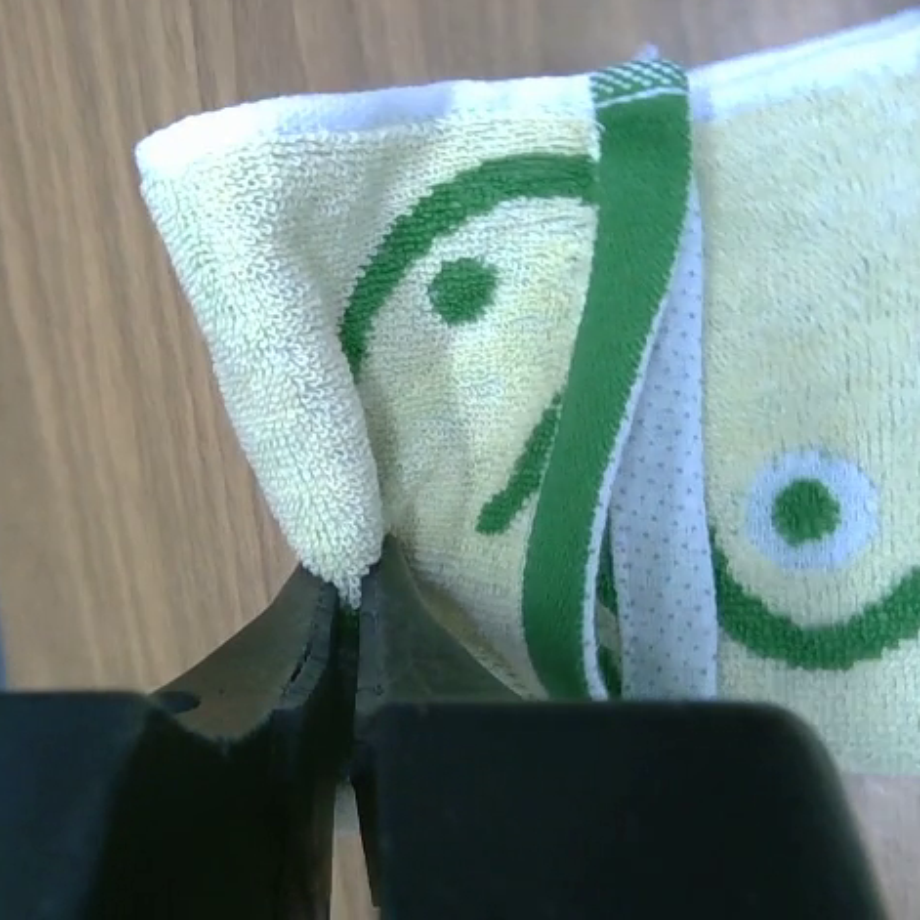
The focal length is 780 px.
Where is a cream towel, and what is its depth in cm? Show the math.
Location: (444, 276)
Edge pixels: (232, 416), (699, 375)
Apparent size = √((699 - 232)² + (416 - 375)²) = 469 px
Real size ≈ 7.7 cm
Depth = focal length × real size / apparent size = 780 × 7.7 / 469 = 12.8 cm
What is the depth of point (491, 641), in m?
0.15
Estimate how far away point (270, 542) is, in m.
0.18
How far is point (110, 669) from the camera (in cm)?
20.4
